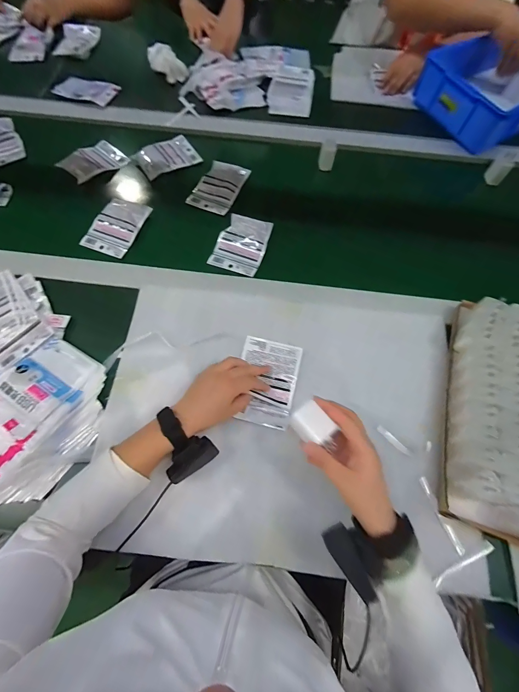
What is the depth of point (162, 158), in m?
0.69
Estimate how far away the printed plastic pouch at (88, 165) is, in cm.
69.0
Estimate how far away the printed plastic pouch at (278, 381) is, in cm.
49.4
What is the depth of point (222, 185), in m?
0.66
